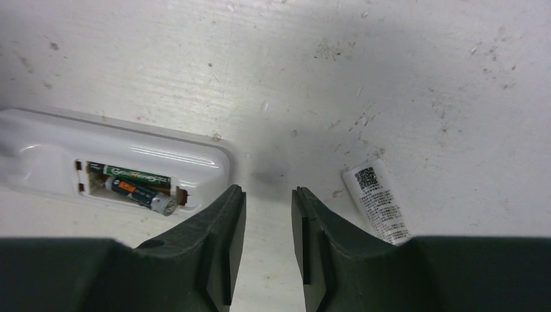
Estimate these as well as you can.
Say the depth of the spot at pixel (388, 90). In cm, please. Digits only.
14.1
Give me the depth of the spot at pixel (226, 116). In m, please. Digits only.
0.153
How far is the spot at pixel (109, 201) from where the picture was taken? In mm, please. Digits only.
157
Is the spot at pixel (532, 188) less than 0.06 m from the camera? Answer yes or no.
No.
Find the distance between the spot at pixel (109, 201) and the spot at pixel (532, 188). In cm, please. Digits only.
23.9
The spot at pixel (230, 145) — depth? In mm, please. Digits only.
160
